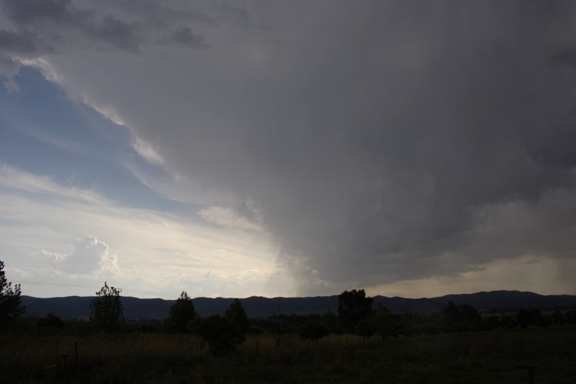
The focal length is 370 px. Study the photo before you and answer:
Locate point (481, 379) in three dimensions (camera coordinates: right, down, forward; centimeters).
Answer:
(893, 863, 1706)

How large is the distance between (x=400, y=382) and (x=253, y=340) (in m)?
18.4

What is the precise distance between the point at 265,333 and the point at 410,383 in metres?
33.5

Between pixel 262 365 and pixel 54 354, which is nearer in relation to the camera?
pixel 54 354

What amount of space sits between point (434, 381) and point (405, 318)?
174 ft

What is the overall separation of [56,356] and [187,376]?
583 centimetres

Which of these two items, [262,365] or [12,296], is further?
[12,296]

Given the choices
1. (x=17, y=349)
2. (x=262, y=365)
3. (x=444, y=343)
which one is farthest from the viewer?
(x=444, y=343)

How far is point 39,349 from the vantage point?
56.3 feet

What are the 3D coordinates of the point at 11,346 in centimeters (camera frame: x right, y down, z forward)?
(-1304, 726, 1747)

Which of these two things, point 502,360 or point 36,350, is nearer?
point 36,350

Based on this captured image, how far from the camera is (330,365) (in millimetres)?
21156

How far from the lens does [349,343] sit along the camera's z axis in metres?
37.1

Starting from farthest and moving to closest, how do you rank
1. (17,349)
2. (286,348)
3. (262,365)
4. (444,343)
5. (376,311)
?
(376,311) → (444,343) → (286,348) → (262,365) → (17,349)

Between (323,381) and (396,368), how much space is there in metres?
5.93

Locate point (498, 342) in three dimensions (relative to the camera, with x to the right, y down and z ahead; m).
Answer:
(20.14, 14.44, 35.44)

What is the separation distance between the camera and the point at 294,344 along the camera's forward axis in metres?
28.9

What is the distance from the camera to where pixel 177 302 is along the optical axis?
38.8 m

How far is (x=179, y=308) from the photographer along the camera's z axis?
38469 millimetres

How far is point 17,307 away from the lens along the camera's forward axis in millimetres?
28266

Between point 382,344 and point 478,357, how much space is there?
626 inches

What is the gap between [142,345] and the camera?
21125 mm

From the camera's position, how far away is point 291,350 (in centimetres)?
2572
